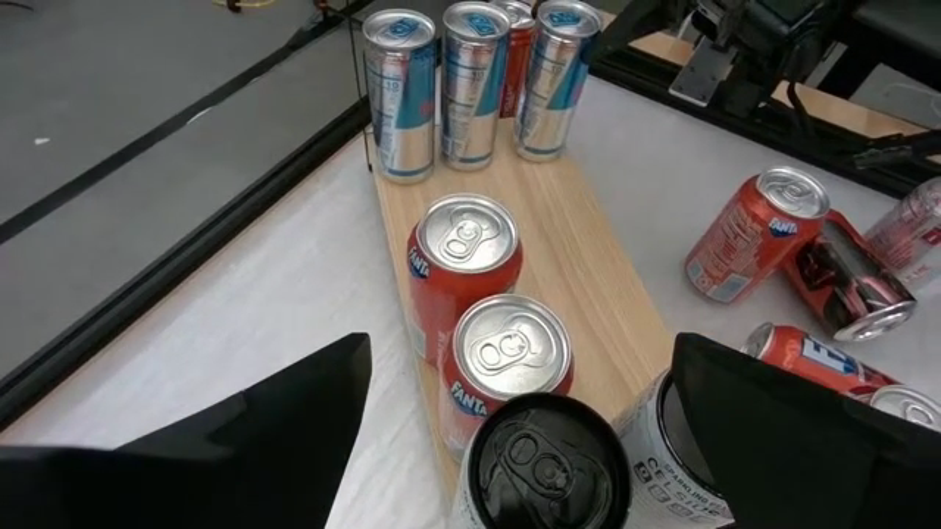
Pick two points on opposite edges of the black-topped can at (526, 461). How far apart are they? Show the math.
Actual span ≈ 5.5 cm
Edge pixels: (462, 461), (627, 461)
Span in pixels = 627 - 462 = 165 px
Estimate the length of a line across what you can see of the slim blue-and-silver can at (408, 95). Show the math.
Actual span ≈ 5.0 cm
Edge pixels: (370, 98), (434, 94)
Span in pixels = sqrt((434 - 370)^2 + (98 - 94)^2) = 64 px
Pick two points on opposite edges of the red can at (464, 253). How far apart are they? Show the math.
Actual span ≈ 7.7 cm
Edge pixels: (412, 308), (506, 211)
Span in pixels = sqrt((506 - 412)^2 + (308 - 211)^2) = 135 px
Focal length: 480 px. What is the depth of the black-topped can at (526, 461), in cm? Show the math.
Depth = focal length * actual span / span in pixels = 480 * 5.5 / 165 = 16.0 cm
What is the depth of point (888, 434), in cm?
6.1
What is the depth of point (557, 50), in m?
0.375
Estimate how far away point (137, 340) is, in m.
0.372
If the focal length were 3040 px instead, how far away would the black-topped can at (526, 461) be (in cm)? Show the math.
Depth = focal length * actual span / span in pixels = 3040 * 5.5 / 165 = 101.3 cm
